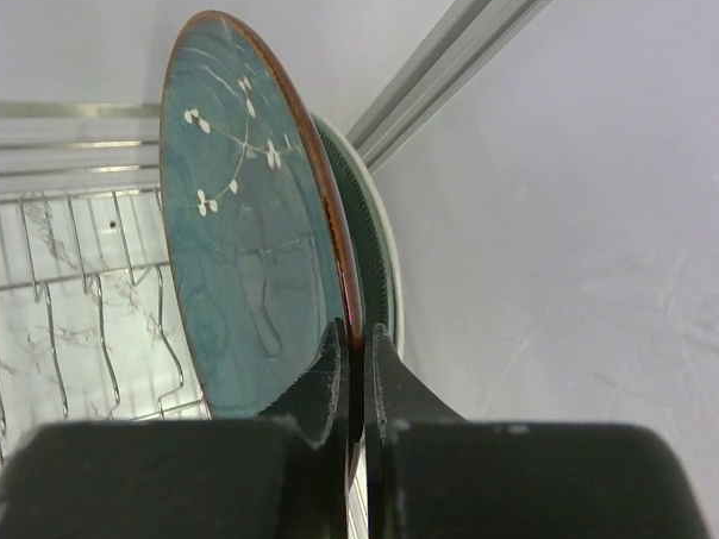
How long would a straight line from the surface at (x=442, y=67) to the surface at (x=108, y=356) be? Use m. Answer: 0.317
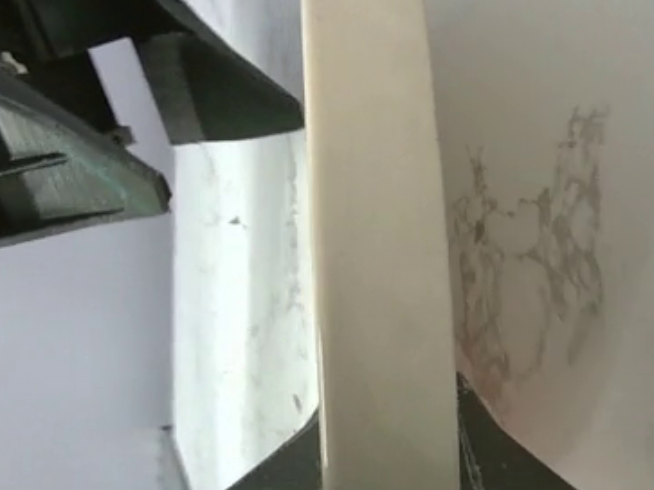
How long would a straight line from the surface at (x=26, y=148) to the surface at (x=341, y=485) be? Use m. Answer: 0.204
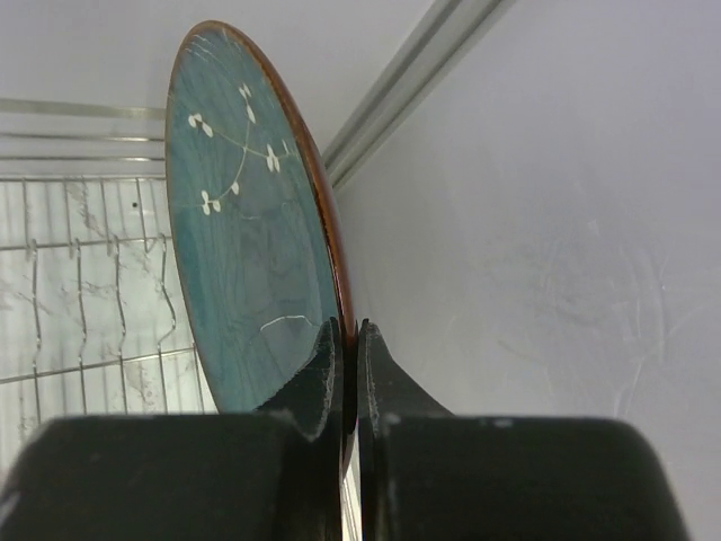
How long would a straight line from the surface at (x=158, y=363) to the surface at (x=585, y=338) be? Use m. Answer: 0.360
